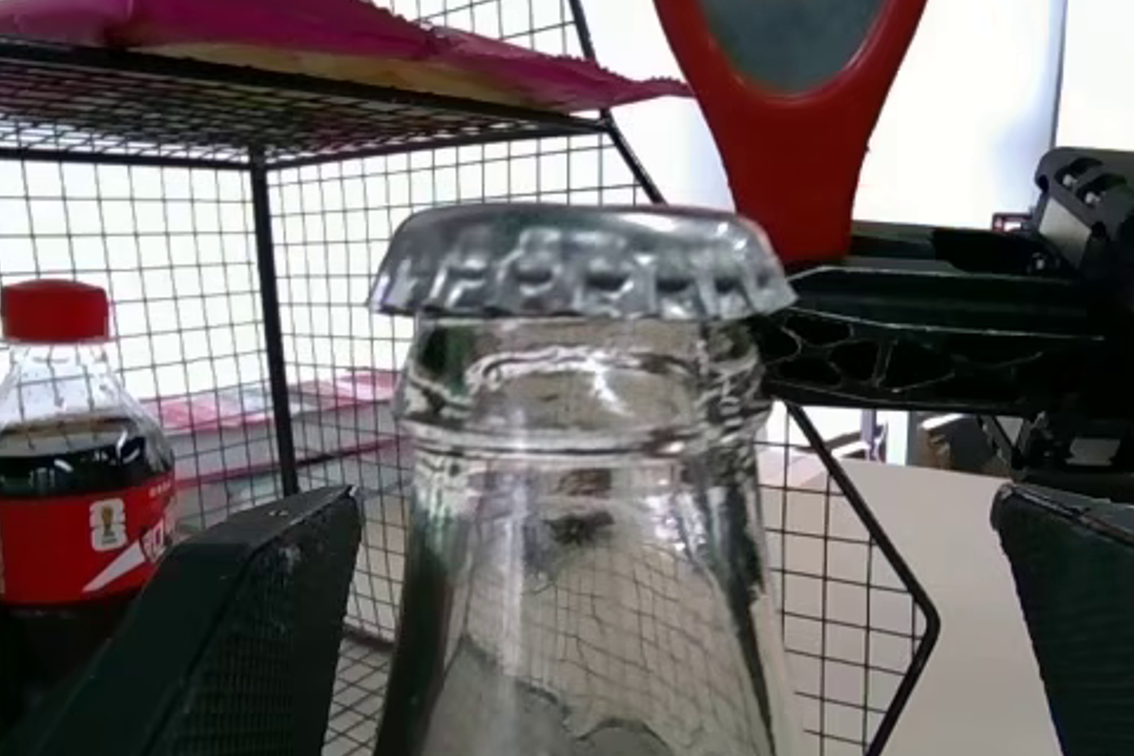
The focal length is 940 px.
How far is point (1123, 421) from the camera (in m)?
0.153
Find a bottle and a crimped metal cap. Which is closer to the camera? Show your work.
Bottle: pixel (62, 473), depth ≈ 27.9 cm
Crimped metal cap: pixel (504, 277), depth ≈ 7.7 cm
Comparison: 7.7 < 27.9
Answer: crimped metal cap
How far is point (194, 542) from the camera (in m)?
0.075
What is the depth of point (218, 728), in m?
0.064
